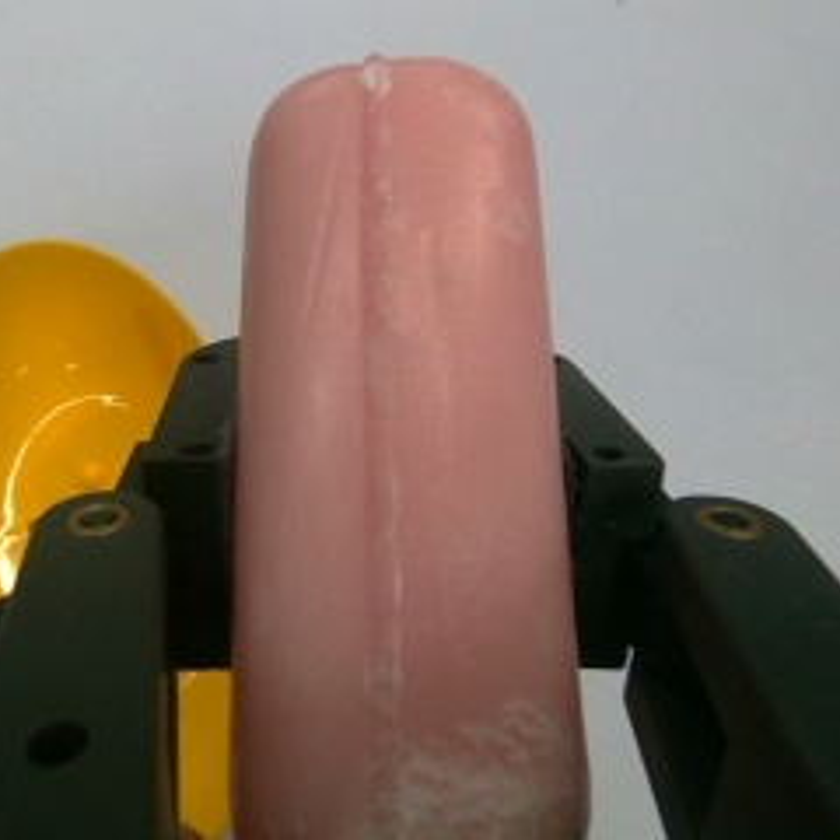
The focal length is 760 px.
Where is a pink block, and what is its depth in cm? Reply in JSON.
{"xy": [407, 663], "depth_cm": 6.8}
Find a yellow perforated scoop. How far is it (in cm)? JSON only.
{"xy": [57, 341], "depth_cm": 17.7}
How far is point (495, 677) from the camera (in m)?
0.068
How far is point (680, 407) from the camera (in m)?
0.230
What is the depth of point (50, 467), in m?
0.179
